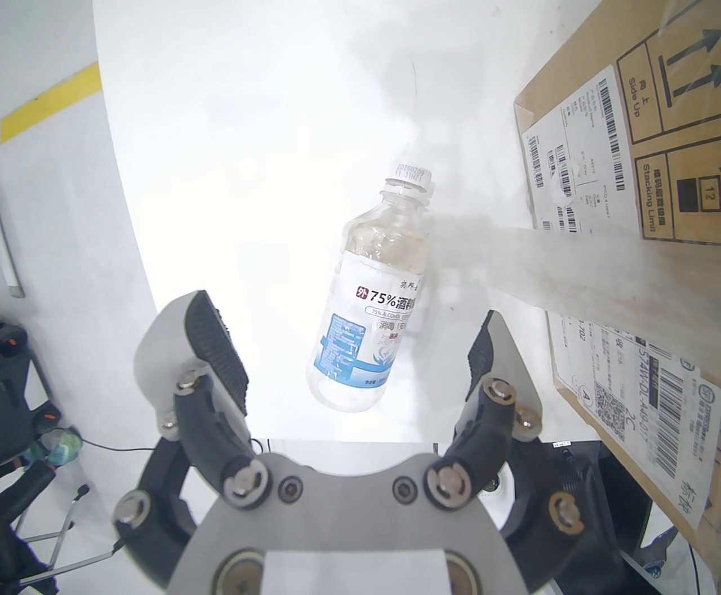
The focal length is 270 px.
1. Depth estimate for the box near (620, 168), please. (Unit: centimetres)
10.1 cm
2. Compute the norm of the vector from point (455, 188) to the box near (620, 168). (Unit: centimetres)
11.3 cm
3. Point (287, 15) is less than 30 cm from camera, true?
yes
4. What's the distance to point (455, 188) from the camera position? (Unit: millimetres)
205 mm
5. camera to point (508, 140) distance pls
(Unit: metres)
0.190 m
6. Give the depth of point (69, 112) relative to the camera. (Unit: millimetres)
882 mm
